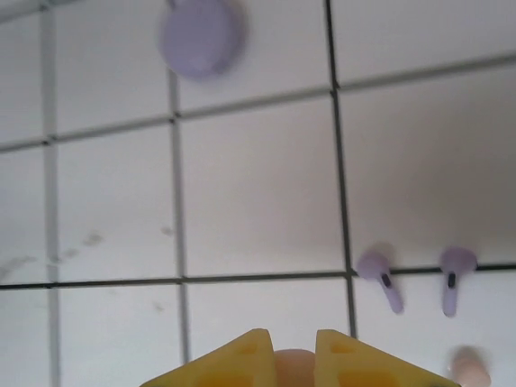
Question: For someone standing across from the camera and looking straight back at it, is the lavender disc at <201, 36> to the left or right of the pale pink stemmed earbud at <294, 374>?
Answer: right

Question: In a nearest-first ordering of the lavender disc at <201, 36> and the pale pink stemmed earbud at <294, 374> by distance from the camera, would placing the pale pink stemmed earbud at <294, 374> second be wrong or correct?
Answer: wrong

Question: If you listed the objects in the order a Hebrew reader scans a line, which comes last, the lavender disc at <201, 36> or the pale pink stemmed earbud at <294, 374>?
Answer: the lavender disc

